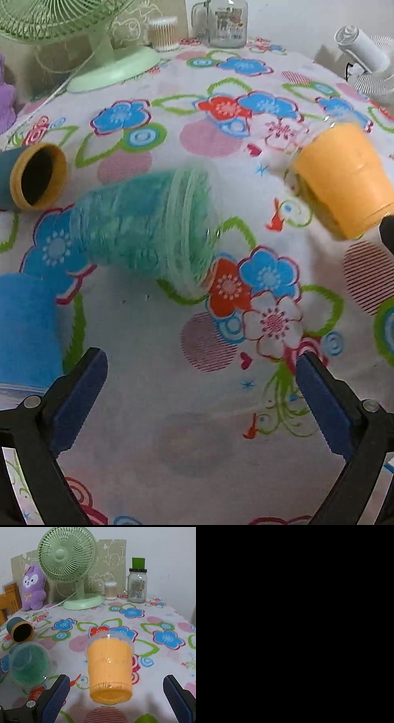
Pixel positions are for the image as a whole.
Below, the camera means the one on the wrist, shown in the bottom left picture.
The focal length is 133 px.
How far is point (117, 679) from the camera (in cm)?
14.4
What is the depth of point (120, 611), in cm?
44.6
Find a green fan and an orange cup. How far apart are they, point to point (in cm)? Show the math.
Green fan: at (68, 564), depth ≈ 34.4 cm
Orange cup: at (109, 668), depth ≈ 15.1 cm
Difference across the image ≈ 30.3 cm
Depth difference = 34.4 - 15.1 = 19.3 cm
Distance = sqrt(difference across the image^2 + depth difference^2) = sqrt(30.3^2 + 19.3^2) = 35.9 cm
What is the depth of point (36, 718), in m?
0.061
